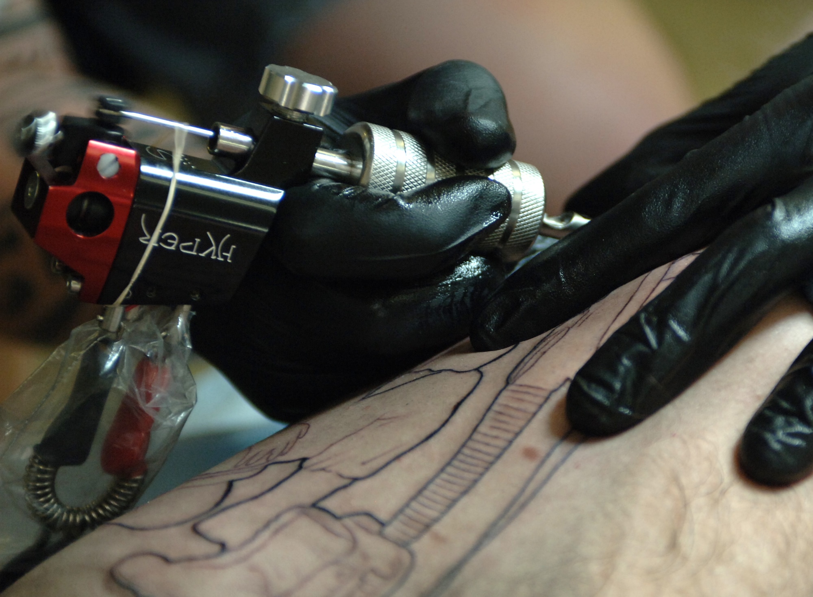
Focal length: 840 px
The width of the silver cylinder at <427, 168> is 2.3 cm.
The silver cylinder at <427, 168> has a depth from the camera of 21.8 cm.
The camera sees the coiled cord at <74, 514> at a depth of 18.9 cm.
